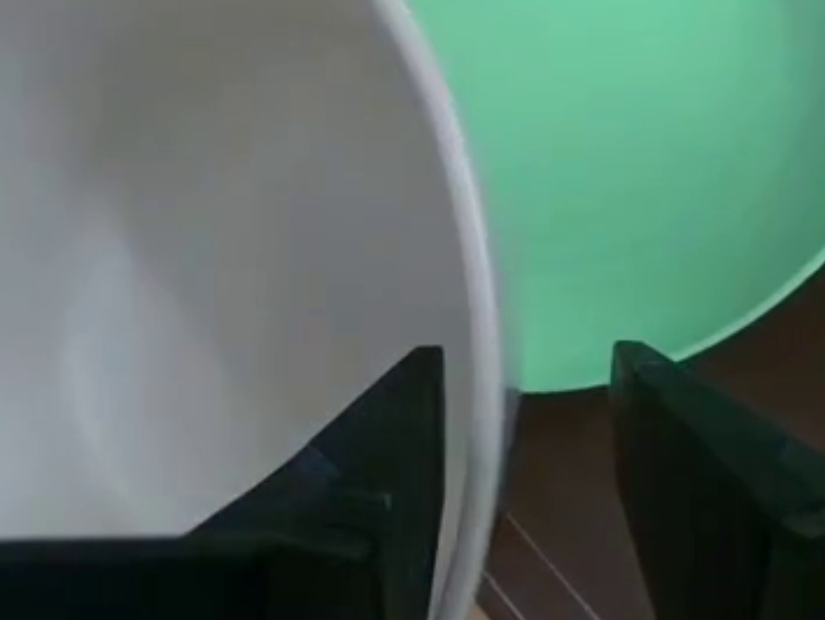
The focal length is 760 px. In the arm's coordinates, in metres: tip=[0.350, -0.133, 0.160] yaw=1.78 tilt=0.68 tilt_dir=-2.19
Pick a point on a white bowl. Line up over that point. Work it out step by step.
White bowl: at (136, 229)
Where the gripper would land: (714, 353)
Error right in the picture ~ -0.110 m
Error up in the picture ~ 0.031 m
Picture right, in the arm's axes = (cos(yaw), sin(yaw)) = (cos(1.78), sin(1.78)) = (-0.208, 0.978)
Picture up, in the arm's axes = (-sin(yaw), cos(yaw)) = (-0.978, -0.208)
Move = error right * picture right + error up * picture up = -0.110 * (-0.208, 0.978) + 0.031 * (-0.978, -0.208) = (-0.007, -0.114) m
Target = tip + move = (0.350, -0.133) + (-0.007, -0.114) = (0.343, -0.247) m
Length of the move = sqrt((-0.007)**2 + (-0.114)**2) = 0.114 m
Lined up to begin with (within 0.02 m)? 0.114 >= 0.02, so no
